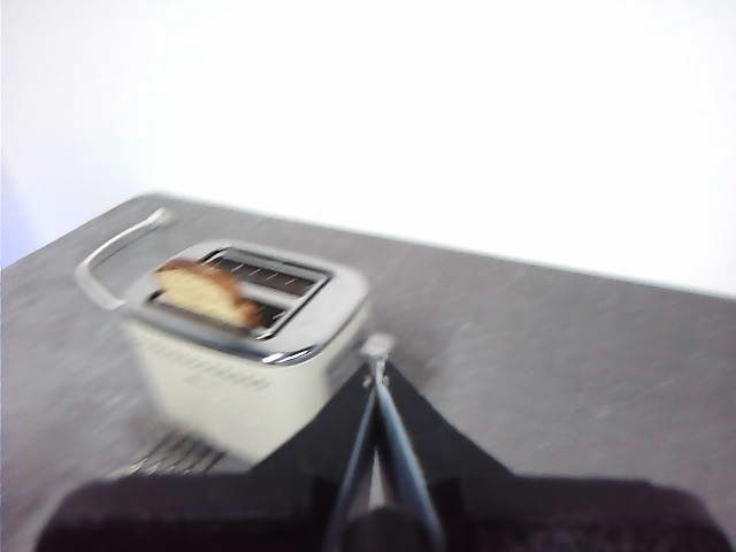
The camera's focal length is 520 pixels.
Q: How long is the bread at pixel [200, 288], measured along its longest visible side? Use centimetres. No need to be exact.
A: Best guess, 11 cm.
